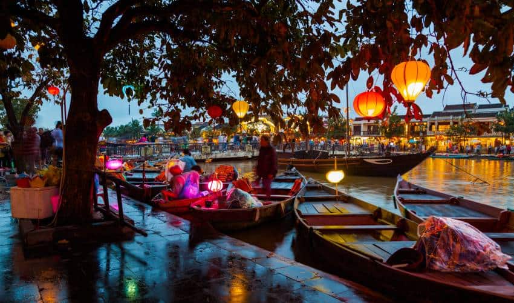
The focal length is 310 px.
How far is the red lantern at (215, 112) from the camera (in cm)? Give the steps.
Edge pixels: (207, 111), (223, 111)
True span ≈ 36.1 cm
Span in the image = 223 - 207 = 16 px
Distance = focal length · true span / span in the image = 310 · 36.1 / 16 = 699.4 cm
